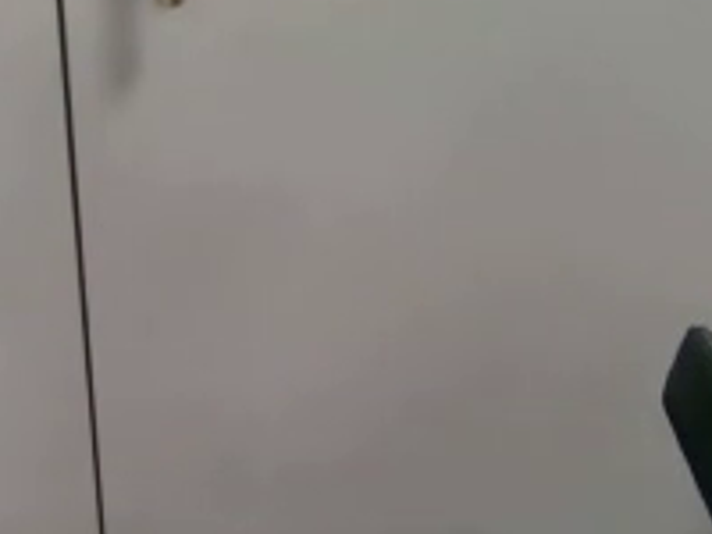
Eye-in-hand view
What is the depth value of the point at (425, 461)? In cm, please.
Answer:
About 63.1cm from the camera.
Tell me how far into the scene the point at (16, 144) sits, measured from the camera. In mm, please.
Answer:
That's 473mm.
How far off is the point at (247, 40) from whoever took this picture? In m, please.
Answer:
Around 0.465m.
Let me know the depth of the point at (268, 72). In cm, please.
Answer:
Roughly 47.5cm.
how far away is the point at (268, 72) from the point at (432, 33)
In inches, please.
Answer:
2.6in or so.
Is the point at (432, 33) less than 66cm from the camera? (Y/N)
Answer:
Y
